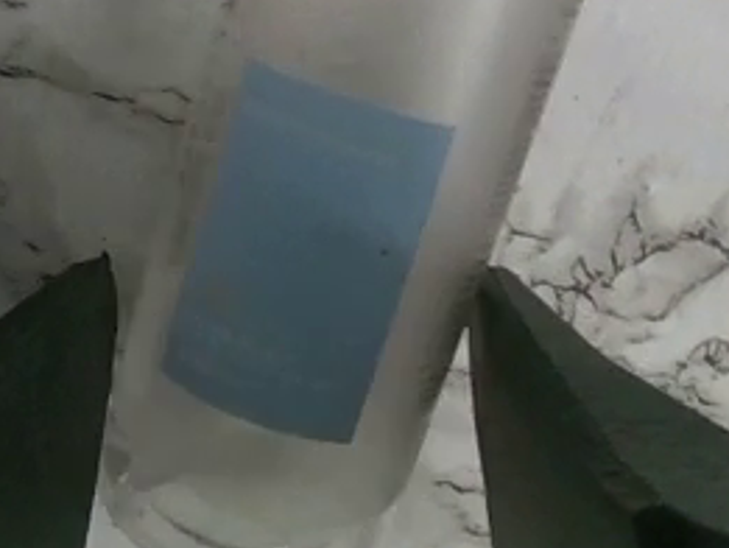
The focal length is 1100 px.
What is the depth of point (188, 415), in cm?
12.9
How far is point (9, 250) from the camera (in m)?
0.147
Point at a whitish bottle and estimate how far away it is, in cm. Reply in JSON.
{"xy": [361, 110], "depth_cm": 11.7}
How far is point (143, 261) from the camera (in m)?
0.154
